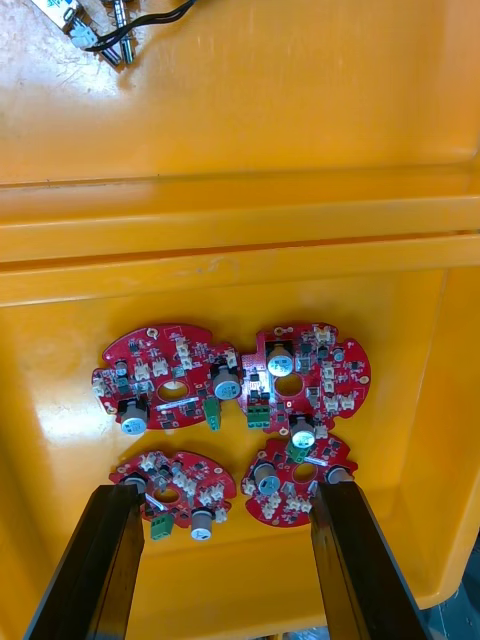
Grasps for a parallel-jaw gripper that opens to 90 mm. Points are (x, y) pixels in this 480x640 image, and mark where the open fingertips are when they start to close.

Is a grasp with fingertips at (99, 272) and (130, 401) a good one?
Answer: No

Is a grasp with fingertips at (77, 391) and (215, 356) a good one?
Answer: No

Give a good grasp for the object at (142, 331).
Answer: [[160, 309], [191, 424]]

